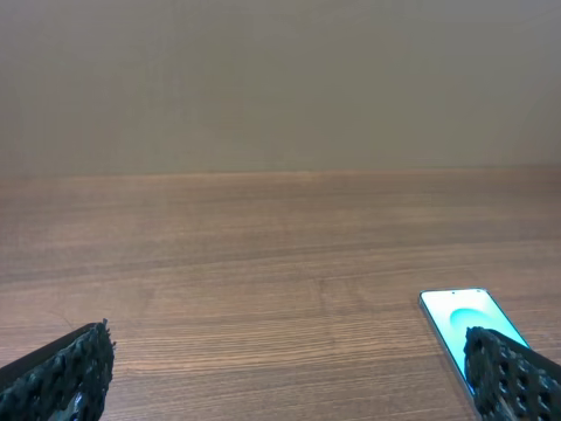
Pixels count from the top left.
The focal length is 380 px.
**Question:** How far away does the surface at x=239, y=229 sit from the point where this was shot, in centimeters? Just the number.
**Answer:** 47.5

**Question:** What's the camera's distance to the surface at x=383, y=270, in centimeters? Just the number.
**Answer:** 40.2

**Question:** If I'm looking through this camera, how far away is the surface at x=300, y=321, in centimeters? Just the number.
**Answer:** 34.0

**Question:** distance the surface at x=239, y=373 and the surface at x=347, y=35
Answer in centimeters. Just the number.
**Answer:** 46.5

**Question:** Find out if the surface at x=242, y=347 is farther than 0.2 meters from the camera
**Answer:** yes

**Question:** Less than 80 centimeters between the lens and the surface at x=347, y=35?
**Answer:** yes

